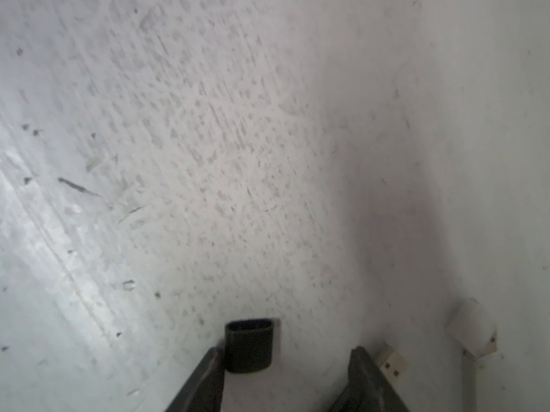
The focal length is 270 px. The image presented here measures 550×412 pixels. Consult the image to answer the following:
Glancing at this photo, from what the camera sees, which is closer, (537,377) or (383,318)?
(383,318)

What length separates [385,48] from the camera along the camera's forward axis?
101 mm

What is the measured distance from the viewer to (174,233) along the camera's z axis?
0.297 feet

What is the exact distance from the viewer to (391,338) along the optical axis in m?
0.115

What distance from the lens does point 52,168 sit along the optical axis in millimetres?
81

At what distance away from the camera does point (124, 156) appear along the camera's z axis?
0.085m

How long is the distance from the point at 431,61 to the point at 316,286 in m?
0.096

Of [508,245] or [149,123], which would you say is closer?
[149,123]

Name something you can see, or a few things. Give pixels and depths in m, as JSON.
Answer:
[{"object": "white cap", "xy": [473, 320], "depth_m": 0.120}, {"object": "white drive", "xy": [477, 395], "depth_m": 0.122}, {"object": "black cap", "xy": [249, 347], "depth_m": 0.094}, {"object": "black usb drive", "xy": [392, 363], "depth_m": 0.112}]

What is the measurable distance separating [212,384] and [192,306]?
0.95 inches

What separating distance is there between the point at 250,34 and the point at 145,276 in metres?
0.082

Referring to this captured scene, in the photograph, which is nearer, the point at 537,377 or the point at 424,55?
the point at 424,55

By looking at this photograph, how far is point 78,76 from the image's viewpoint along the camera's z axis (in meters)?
0.080

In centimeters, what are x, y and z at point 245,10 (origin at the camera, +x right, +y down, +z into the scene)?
(-0.9, -5.9, 8.9)

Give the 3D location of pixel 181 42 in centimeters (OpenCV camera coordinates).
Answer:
(-2.9, -4.7, 8.5)

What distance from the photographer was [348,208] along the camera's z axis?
0.104m

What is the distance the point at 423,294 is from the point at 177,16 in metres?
0.136

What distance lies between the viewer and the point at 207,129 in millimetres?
90
